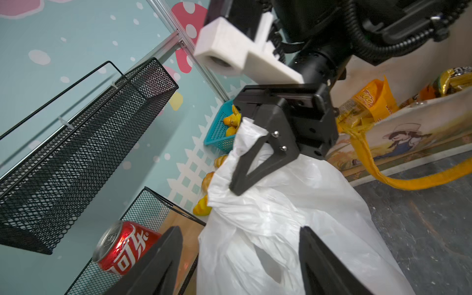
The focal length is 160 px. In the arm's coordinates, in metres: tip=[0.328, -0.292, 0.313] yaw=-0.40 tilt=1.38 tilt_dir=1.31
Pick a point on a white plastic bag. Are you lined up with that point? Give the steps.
White plastic bag: at (238, 242)
Going straight down, the gripper lands at: (291, 271)
Error right in the image ≈ -0.030 m
Error up in the image ≈ 0.018 m
Image right, in the arm's axes = (cos(yaw), sin(yaw)) = (cos(-0.40), sin(-0.40)) = (0.921, -0.389)
Image up, in the arm's axes = (-sin(yaw), cos(yaw)) = (0.389, 0.921)
Move = error right * image right + error up * image up = -0.030 * (0.921, -0.389) + 0.018 * (0.389, 0.921) = (-0.021, 0.028) m
New position = tip + move = (0.328, -0.292) + (-0.021, 0.028) = (0.307, -0.264) m
Distance to move = sqrt((-0.021)^2 + 0.028^2) = 0.035 m
Lined up (within 0.02 m)? 0.035 >= 0.02, so no
